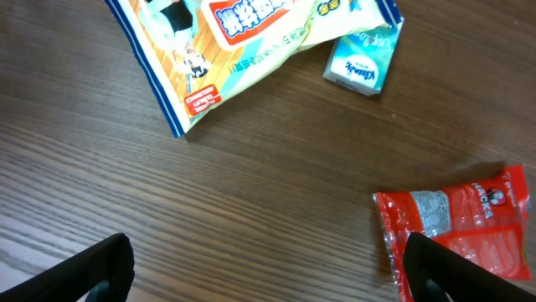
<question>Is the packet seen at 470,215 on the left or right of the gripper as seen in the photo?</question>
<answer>right</answer>
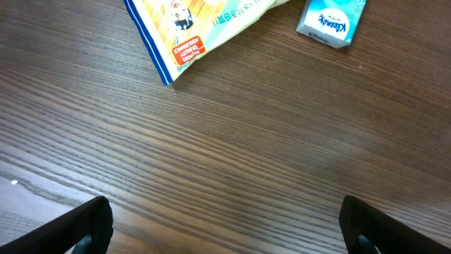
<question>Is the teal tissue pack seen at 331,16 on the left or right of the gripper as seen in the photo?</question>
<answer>right</answer>
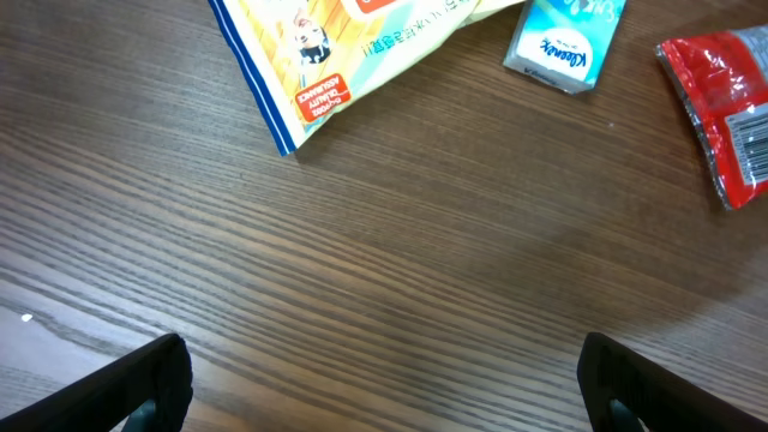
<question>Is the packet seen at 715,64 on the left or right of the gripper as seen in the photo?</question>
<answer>right</answer>
